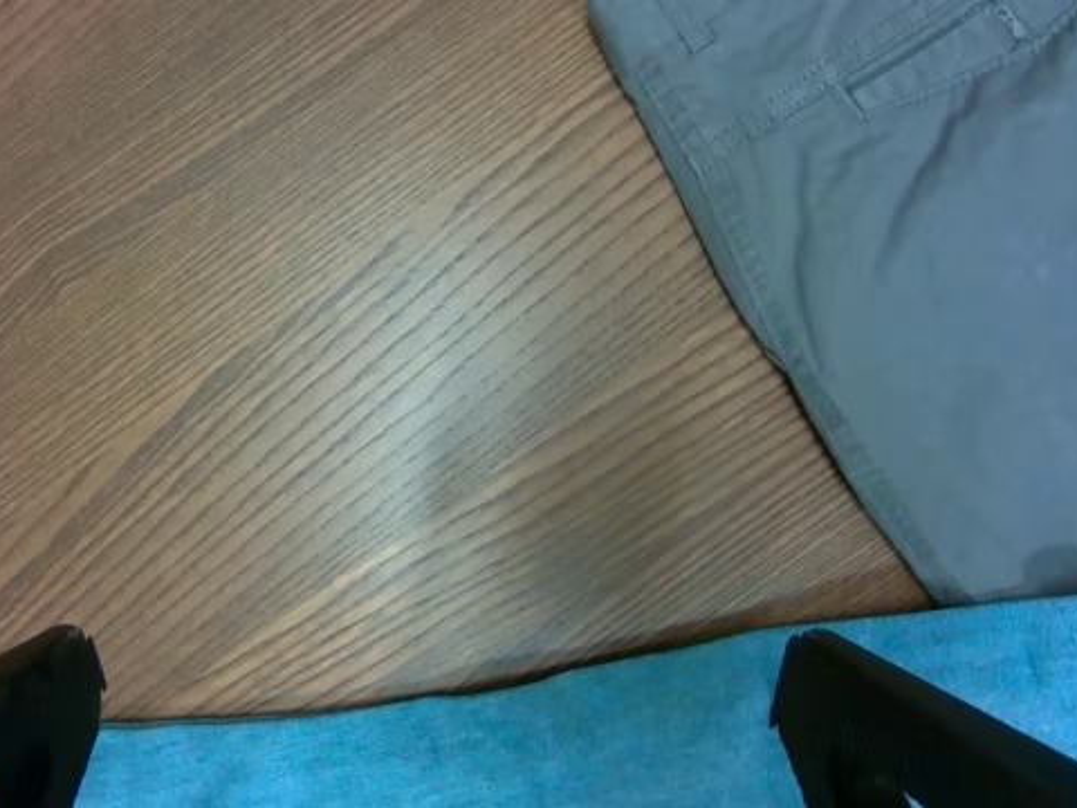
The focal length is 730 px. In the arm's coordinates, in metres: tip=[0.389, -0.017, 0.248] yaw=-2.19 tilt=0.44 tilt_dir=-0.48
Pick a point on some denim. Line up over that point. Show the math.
Denim: at (909, 142)
Where the gripper would land: (475, 475)
Gap right in the image ≈ 0.189 m
Gap up in the image ≈ 0.148 m
Image right, in the arm's axes = (cos(yaw), sin(yaw)) = (cos(-2.19), sin(-2.19)) = (-0.580, -0.814)
Image up, in the arm's axes = (-sin(yaw), cos(yaw)) = (0.814, -0.580)
Move = gap right * image right + gap up * image up = 0.189 * (-0.580, -0.814) + 0.148 * (0.814, -0.580) = (0.011, -0.240) m
Goal = tip + move = (0.389, -0.017) + (0.011, -0.240) = (0.400, -0.257) m
Distance to move = sqrt(0.011^2 + (-0.240)^2) = 0.240 m
Already lined up (within 0.02 m)? 0.240 >= 0.02, so no
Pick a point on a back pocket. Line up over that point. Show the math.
Back pocket: at (979, 32)
Where the gripper would land: (475, 475)
Gap right in the image ≈ 0.215 m
Gap up in the image ≈ 0.194 m
Image right, in the arm's axes = (cos(yaw), sin(yaw)) = (cos(-2.19), sin(-2.19)) = (-0.580, -0.814)
Image up, in the arm's axes = (-sin(yaw), cos(yaw)) = (0.814, -0.580)
Move = gap right * image right + gap up * image up = 0.215 * (-0.580, -0.814) + 0.194 * (0.814, -0.580) = (0.033, -0.288) m
Goal = tip + move = (0.389, -0.017) + (0.033, -0.288) = (0.422, -0.305) m
Distance to move = sqrt(0.033^2 + (-0.288)^2) = 0.290 m
Already lined up (within 0.02 m)? 0.290 >= 0.02, so no
